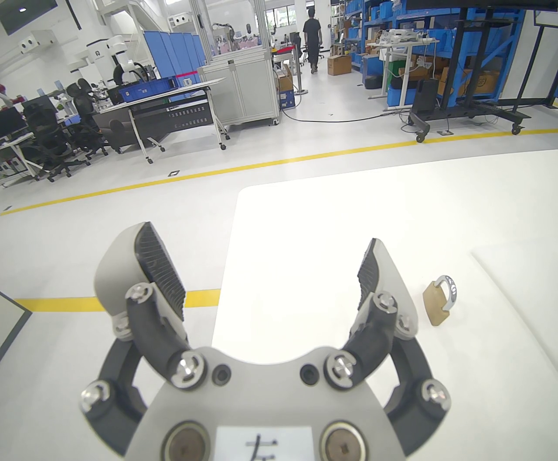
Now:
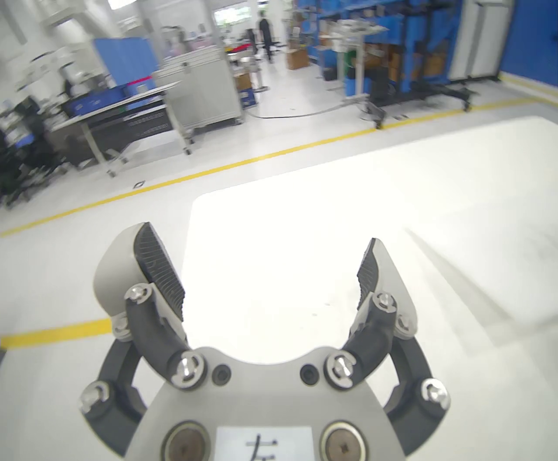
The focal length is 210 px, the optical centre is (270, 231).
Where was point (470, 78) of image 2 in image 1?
[522, 101]
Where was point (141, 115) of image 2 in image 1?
[183, 107]
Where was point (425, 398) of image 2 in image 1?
on the gripper
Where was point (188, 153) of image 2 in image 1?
[223, 148]
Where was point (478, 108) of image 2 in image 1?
[528, 133]
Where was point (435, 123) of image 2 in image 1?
[481, 142]
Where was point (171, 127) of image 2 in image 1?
[211, 122]
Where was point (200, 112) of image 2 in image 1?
[238, 110]
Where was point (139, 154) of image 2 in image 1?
[176, 144]
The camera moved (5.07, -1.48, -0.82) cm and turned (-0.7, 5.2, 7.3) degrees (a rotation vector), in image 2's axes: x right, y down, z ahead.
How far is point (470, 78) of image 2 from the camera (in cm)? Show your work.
In image 1: (522, 101)
Lens distortion: too large to triangulate
Depth by eye ≈ 237.2 cm
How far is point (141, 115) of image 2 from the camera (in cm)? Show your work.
In image 1: (183, 107)
Lens distortion: too large to triangulate
Depth by eye ≈ 238.2 cm
